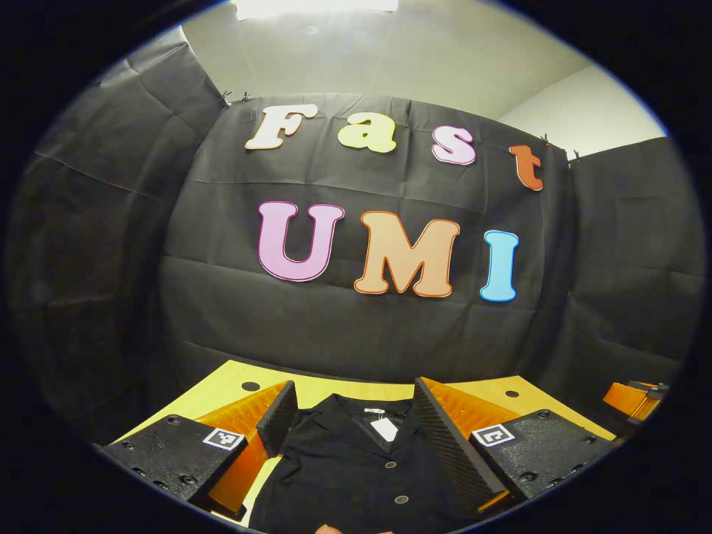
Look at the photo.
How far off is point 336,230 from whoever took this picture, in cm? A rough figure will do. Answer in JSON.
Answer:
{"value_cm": 72}
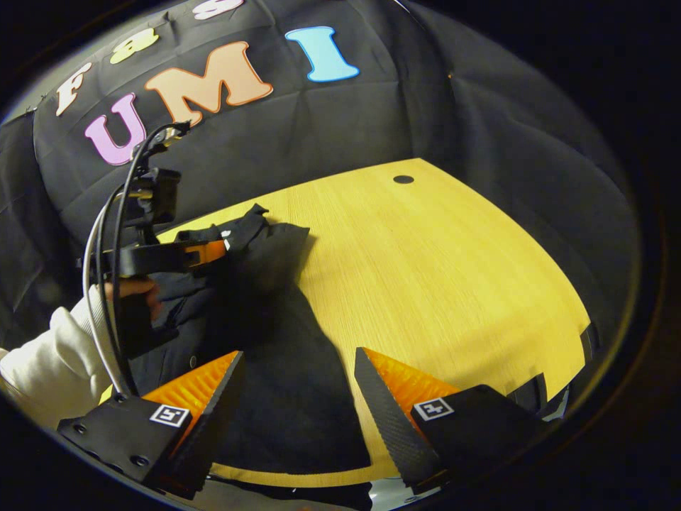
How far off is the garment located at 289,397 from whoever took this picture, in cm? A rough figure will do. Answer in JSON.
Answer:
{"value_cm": 21}
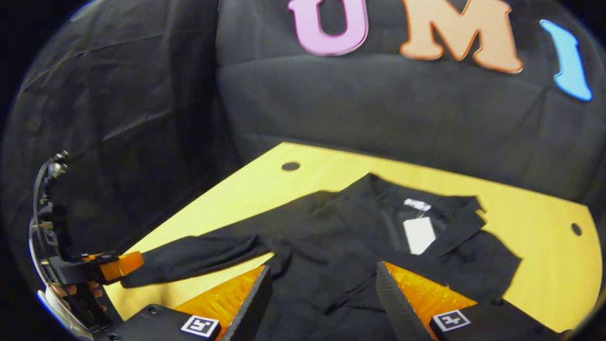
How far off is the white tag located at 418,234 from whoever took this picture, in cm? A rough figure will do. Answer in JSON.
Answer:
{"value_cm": 32}
